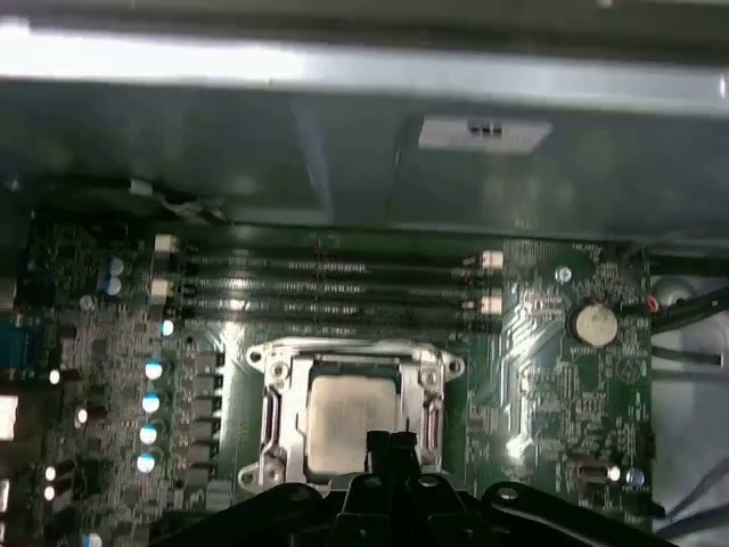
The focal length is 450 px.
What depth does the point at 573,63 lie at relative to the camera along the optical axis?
7.5cm

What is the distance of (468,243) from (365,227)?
0.166 feet

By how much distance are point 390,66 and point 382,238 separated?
146mm

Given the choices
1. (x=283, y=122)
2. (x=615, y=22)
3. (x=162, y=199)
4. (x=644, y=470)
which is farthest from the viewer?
(x=644, y=470)

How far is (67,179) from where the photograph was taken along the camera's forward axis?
16.2 centimetres

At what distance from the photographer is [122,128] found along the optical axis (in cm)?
12.1

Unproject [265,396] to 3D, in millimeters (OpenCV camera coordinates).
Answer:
(-44, 54, 207)

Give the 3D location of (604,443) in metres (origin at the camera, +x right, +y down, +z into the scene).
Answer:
(0.115, 0.079, 0.213)

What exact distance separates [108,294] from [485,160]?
0.602 ft

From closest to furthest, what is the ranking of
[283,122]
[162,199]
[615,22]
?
[615,22] → [283,122] → [162,199]

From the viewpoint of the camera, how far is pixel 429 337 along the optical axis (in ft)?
0.704

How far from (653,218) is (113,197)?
0.720 ft

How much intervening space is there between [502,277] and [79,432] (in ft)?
0.698

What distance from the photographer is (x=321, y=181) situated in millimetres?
157

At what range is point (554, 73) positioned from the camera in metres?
0.076

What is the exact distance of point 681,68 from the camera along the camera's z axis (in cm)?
7.4

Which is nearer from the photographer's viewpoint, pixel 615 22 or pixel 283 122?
pixel 615 22

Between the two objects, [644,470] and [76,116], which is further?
[644,470]

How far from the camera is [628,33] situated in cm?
7.2

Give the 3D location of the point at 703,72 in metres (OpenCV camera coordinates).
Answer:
(0.057, -0.034, 0.074)

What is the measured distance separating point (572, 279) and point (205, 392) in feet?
0.599

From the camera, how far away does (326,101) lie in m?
0.098
